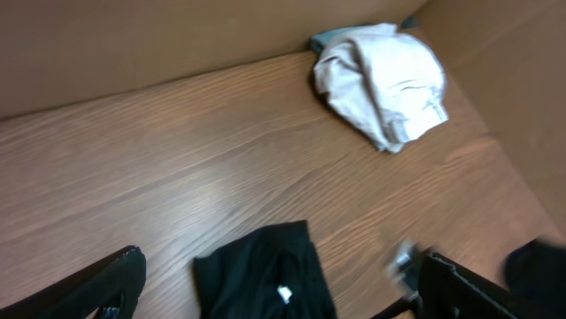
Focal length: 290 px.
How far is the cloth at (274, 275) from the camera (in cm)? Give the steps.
Physical size ≈ 20.0 cm
Edge pixels: (197, 287), (320, 269)
Apparent size = √((320 − 197)² + (287 − 269)²) = 124 px
Distance = focal length × physical size / apparent size = 290 × 20.0 / 124 = 46.8 cm
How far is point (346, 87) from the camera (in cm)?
59.0
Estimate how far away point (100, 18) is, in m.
0.324
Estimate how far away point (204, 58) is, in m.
0.508
